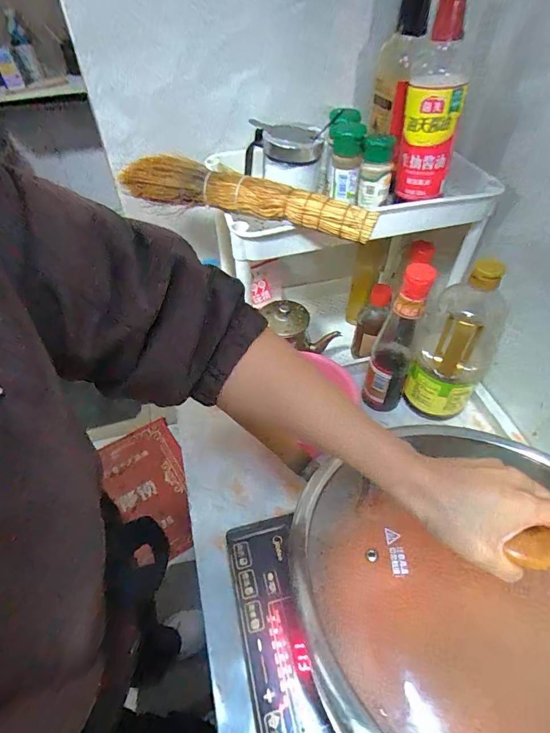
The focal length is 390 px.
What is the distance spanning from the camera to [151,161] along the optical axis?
0.448m

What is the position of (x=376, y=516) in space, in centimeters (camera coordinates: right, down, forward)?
(10.9, 16.1, 42.1)

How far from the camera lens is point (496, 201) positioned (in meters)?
0.496

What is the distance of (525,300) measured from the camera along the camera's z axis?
0.559m

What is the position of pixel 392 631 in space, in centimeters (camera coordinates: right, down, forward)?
(12.0, 27.1, 39.9)

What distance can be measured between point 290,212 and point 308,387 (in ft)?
0.700

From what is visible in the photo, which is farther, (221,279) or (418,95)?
(418,95)

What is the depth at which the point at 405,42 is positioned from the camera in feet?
1.437

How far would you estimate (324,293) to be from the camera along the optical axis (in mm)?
767

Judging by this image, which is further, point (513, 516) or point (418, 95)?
point (418, 95)

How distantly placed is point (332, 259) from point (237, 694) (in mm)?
625

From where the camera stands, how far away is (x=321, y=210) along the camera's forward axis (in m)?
0.401

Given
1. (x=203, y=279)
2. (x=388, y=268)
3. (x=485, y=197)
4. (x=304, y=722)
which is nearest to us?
(x=203, y=279)

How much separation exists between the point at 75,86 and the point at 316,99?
1166 mm

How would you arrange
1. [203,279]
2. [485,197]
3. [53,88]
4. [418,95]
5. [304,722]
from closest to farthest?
[203,279] → [304,722] → [418,95] → [485,197] → [53,88]

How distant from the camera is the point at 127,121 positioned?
0.502 metres

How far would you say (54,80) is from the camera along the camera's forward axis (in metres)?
1.349

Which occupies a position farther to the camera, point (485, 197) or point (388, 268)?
point (388, 268)

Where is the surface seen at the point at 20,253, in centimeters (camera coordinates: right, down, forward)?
(-12.3, -5.5, 19.0)

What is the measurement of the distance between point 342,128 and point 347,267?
260 millimetres

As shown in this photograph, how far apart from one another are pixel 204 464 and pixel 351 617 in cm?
26.8

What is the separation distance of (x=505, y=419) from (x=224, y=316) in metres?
0.513

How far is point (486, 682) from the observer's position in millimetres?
359
